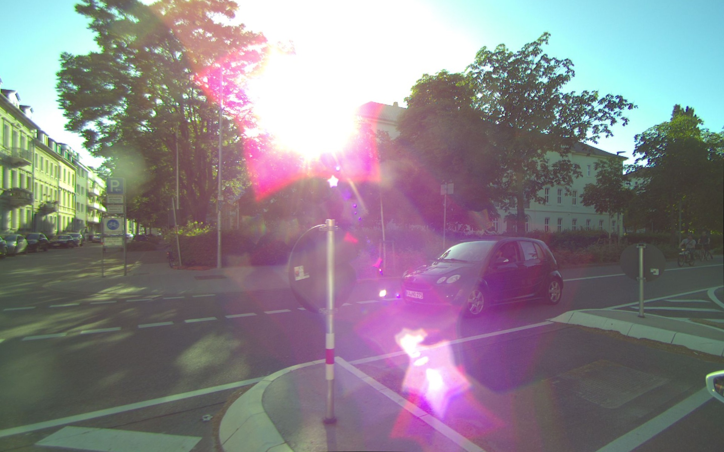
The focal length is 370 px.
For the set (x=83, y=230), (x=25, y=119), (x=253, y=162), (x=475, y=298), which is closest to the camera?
(x=475, y=298)

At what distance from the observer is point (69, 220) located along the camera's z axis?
196 ft

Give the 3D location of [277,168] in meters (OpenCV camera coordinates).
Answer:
(-5.26, -3.53, 22.44)

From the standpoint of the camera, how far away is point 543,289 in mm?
7945

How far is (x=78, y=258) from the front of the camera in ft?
70.0

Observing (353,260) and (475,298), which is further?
(475,298)

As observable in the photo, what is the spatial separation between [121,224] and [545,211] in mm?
50950

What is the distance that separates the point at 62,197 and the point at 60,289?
59.6m

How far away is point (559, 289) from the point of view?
26.9 feet

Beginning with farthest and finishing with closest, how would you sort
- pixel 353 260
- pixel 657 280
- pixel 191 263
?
pixel 191 263 > pixel 657 280 > pixel 353 260

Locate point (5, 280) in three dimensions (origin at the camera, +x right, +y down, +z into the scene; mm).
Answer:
(-11745, 1614, 12153)

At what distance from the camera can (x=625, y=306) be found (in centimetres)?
733

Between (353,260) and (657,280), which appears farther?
(657,280)

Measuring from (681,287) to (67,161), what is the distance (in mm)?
73562

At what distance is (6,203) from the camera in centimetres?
3535

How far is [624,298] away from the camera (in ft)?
27.4

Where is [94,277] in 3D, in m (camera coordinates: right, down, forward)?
(-9.08, 1.56, 12.46)

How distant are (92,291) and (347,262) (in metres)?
9.92

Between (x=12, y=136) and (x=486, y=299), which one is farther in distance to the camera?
(x=12, y=136)

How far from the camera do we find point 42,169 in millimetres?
46079

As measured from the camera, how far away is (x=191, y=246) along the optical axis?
1528 cm

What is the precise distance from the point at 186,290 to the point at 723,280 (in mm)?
15952

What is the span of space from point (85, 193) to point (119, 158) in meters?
64.4
